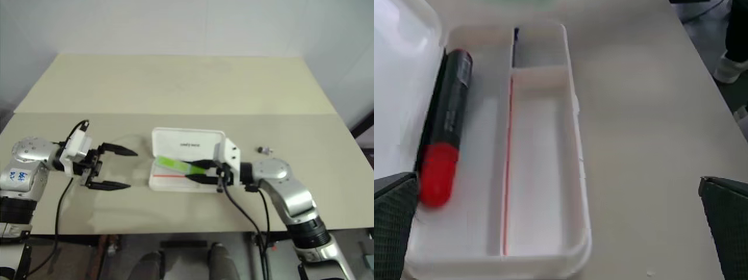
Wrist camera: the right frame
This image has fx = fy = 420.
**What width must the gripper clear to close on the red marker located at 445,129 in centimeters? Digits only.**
1.5

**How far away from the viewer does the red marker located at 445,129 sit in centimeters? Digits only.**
21.1

